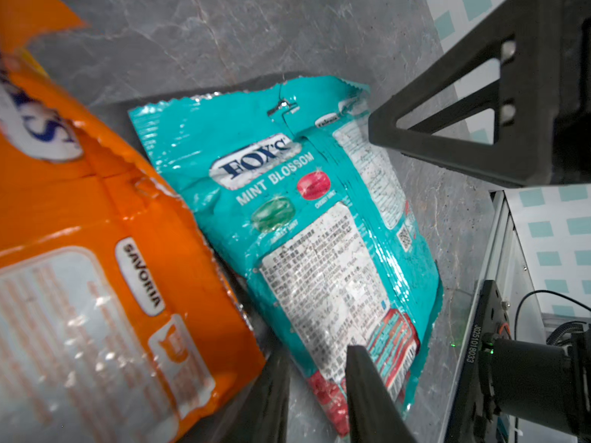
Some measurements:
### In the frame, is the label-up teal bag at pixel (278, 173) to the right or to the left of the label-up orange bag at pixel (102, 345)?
right

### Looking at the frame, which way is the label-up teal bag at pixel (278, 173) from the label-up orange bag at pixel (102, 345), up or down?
up

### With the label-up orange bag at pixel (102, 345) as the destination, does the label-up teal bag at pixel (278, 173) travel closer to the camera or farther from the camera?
closer

